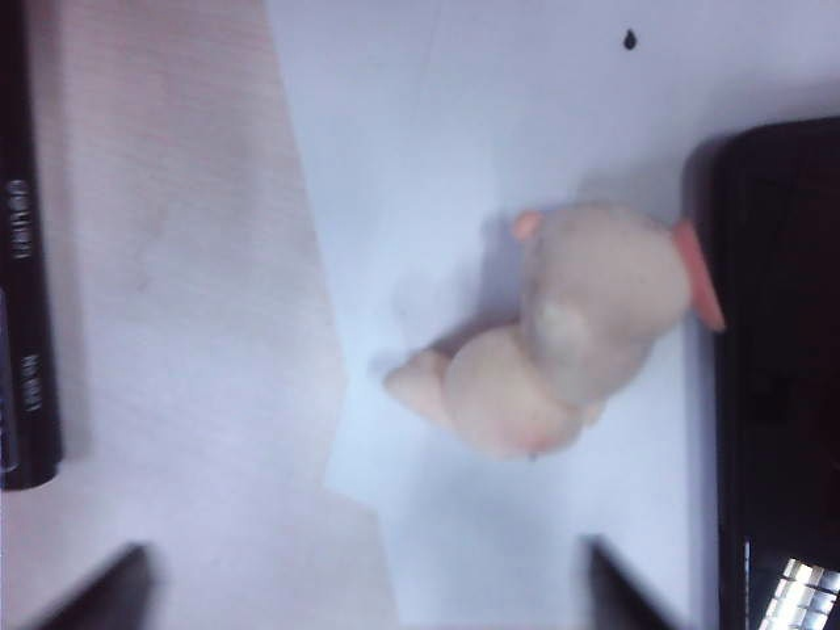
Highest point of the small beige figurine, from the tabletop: 3.0 cm
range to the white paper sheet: 13.7 cm
